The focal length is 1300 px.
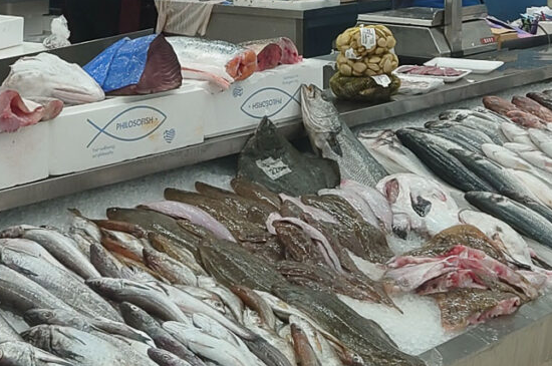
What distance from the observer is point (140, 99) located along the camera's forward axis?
9.79ft

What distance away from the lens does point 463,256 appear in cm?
294

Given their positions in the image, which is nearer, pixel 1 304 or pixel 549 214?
pixel 1 304

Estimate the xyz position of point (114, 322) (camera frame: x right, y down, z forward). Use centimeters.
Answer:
(-29, 25, 236)

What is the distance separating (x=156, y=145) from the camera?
9.91 ft

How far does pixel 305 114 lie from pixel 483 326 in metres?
0.88

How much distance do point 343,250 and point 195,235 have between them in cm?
35

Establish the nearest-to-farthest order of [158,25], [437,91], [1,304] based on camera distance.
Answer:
1. [1,304]
2. [437,91]
3. [158,25]

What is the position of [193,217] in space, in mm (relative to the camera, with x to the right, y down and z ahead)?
(-185, 76, 2933)

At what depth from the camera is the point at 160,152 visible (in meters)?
3.04

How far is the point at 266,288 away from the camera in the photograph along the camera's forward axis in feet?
8.82

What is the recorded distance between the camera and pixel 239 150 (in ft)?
10.7

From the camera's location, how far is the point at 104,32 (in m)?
7.03

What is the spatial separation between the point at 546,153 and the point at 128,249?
5.06 feet

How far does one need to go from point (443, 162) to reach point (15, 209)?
4.11ft

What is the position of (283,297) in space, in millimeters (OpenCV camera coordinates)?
(15, 232, 2653)

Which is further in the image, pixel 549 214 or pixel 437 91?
pixel 437 91

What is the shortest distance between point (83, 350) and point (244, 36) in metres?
4.61

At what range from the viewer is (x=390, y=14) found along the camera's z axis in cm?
475

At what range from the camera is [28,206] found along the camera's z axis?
2842mm

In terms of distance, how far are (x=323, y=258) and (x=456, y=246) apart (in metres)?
0.34

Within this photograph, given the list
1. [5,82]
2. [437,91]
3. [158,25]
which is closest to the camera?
[5,82]

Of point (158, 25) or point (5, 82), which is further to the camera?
point (158, 25)
